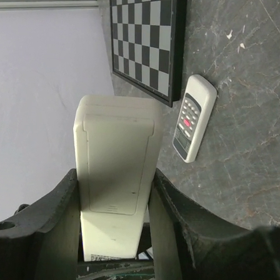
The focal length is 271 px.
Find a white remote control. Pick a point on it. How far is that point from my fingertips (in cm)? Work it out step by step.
Where the fingertips would meet: pixel (116, 173), depth ≈ 15.0 cm
White remote control: pixel (114, 130), depth ≈ 10.7 cm
Forward = object depth − fingertip depth = 10.7 − 15.0 = -4.3 cm
Right of the fingertips ≈ 0.0 cm
Down from the fingertips ≈ -2.2 cm
Total distance = √(forward² + right² + down²) = √((-4.3)² + 0.0² + (-2.2)²) = 4.8 cm
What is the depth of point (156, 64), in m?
0.462
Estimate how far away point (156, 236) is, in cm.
10.8
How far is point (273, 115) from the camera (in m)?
0.275
